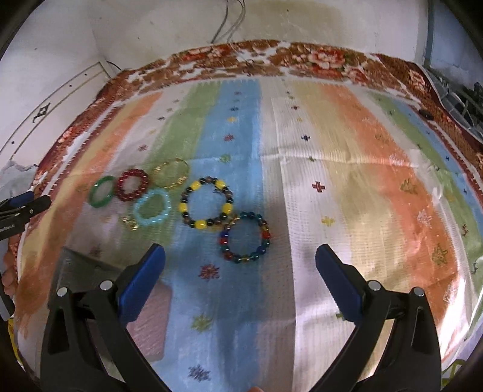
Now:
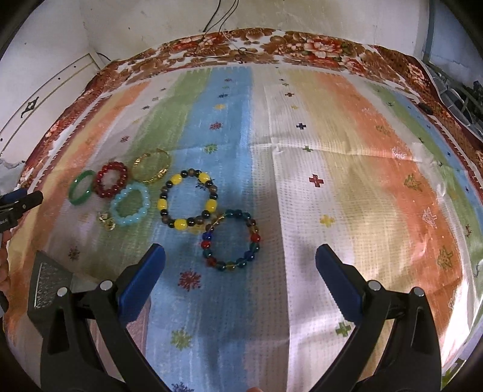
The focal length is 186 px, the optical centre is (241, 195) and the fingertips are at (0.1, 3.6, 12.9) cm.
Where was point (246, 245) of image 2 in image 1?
[258, 242]
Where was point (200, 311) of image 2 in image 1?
[219, 298]
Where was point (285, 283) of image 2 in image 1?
[292, 272]
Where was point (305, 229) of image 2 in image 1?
[308, 228]
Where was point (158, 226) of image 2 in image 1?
[179, 226]
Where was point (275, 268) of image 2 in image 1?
[283, 260]
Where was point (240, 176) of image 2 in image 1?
[252, 183]
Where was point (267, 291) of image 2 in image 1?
[276, 279]
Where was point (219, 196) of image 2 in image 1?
[234, 200]
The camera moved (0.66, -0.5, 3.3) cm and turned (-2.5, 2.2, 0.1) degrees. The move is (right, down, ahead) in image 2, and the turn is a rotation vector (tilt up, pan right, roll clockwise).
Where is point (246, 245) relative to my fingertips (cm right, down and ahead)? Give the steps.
Match in image 1: (258, 242)
Lens distortion: small
Without the rotation = (258, 242) rotated by (2.5, -2.2, -0.1) degrees = (251, 233)
Parallax in y = 233 - 245 = -12 px
Pixels from centre = 233 - 195 = 38 px
Depth = (focal length * move down - pixels from centre * move ahead) / parallax = (186 * (-0.5) - 38 * 3.3) / (-12) = (-93 - 125.4) / (-12) = -218.4 / (-12) = 18.2 cm
Right of the camera ~ 0.5 cm
Down from the camera ~ 5.1 cm
Offset = (right, down, depth) - fingertips = (0.5, 5.1, 18.2) - (0.1, 3.6, 12.9) = (0.4, 1.5, 5.3) cm
Between the fingers? no
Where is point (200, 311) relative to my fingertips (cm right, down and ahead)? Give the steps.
Match in image 1: (219, 298)
Lens distortion: too large to triangulate
Depth by eye ~ 13.6 cm
Right of the camera ~ -3.5 cm
Down from the camera ~ 10.2 cm
Offset = (right, down, depth) - fingertips = (-3.5, 10.2, 13.6) - (0.1, 3.6, 12.9) = (-3.6, 6.6, 0.7) cm
Between the fingers? no
